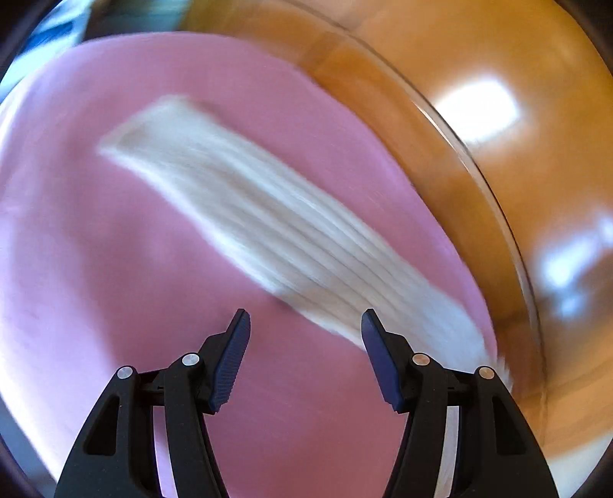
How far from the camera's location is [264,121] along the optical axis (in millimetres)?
222

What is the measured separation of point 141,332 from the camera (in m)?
0.092

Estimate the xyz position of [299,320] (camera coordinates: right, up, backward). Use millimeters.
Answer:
(-5, -45, -152)

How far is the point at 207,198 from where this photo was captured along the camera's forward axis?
14.7cm

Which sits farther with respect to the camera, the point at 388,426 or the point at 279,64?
the point at 279,64

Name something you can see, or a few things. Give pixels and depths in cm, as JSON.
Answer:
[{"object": "pink bedspread", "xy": [114, 268], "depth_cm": 9.5}]

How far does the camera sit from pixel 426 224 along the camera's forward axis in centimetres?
35.8

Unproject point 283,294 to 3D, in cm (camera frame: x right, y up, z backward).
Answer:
(-1.6, -2.7, -15.3)

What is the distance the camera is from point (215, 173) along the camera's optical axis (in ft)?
0.518

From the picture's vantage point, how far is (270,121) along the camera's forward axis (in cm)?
22.8

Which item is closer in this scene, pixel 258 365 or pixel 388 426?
pixel 258 365

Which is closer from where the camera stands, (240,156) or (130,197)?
(130,197)

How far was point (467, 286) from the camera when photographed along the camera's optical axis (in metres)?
0.370

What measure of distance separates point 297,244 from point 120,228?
4.81 inches

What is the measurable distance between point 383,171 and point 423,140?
0.499ft

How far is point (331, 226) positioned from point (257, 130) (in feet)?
0.395

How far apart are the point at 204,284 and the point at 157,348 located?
4.6 cm

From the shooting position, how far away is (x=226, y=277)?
0.135 meters
